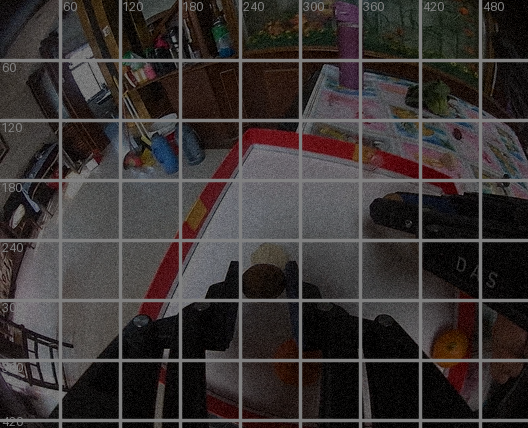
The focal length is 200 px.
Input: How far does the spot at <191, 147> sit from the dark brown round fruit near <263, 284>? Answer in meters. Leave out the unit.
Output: 1.50
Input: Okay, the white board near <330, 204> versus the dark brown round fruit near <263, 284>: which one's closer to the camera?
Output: dark brown round fruit
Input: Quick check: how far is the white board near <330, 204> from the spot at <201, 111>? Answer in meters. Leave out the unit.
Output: 1.44
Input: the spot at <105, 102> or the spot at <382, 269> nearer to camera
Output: spot at <382, 269>
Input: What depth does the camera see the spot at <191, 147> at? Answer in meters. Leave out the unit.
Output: 1.39
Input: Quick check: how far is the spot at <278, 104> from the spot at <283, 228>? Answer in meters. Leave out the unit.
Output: 1.36
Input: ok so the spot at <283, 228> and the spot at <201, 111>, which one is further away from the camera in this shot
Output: spot at <201, 111>
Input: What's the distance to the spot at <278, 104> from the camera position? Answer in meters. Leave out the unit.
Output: 1.27
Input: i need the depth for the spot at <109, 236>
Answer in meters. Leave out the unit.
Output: 1.27
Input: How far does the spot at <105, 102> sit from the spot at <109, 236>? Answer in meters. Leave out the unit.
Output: 3.44
